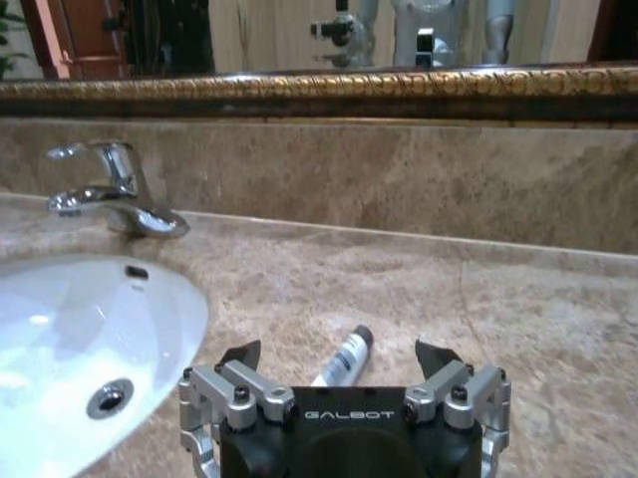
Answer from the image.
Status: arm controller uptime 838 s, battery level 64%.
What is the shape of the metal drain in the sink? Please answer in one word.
Round
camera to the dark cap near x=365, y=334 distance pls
30.5 centimetres.
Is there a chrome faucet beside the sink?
Yes, there is.
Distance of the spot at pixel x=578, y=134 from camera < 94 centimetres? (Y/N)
Y.
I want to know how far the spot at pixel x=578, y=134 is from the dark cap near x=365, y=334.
33.7 centimetres.
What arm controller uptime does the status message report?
838 s
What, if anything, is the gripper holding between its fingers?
The gripper does not appear to be holding anything, as its fingers are open.
